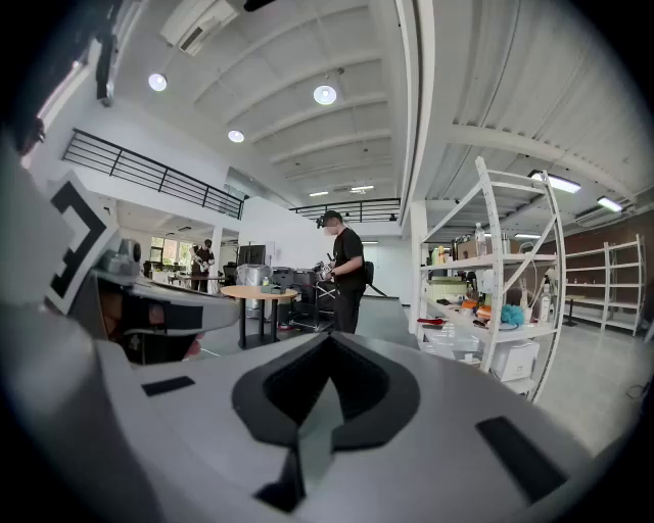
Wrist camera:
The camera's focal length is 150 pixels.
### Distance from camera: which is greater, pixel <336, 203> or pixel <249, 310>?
pixel <336, 203>

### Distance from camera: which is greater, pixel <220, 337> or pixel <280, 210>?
pixel <280, 210>

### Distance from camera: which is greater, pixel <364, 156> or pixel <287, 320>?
pixel <364, 156>

